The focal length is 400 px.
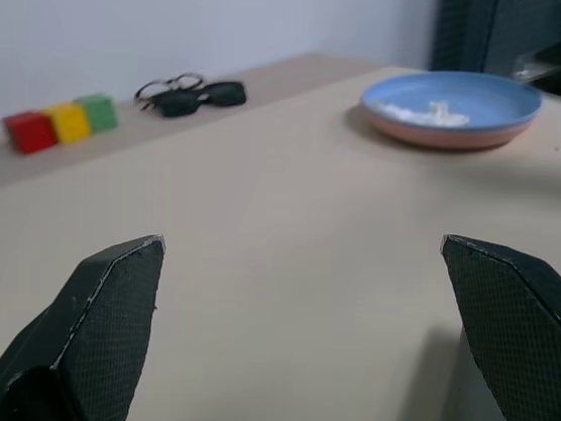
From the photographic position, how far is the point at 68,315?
6.2cm

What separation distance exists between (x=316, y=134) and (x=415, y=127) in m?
0.113

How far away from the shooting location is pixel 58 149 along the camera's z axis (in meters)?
0.478

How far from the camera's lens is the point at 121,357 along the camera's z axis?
0.237 feet

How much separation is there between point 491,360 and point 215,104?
563 millimetres

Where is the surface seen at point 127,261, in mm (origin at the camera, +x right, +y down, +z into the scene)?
(-31, 10, 78)

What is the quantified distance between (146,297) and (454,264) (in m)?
0.073

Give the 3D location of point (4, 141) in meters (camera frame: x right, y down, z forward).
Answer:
(-0.365, -0.091, 0.512)

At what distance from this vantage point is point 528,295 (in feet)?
0.229

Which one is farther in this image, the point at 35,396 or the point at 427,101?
the point at 427,101

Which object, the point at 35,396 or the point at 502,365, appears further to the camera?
the point at 502,365

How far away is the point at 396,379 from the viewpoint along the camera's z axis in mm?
193

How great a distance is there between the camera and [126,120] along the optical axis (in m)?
0.563

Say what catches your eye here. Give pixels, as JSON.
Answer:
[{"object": "pink plate", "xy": [447, 136]}]

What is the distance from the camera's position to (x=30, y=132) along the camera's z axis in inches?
18.22

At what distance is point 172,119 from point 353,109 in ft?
0.824

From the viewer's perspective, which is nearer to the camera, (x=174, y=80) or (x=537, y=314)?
(x=537, y=314)

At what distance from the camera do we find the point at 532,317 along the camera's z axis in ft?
0.224
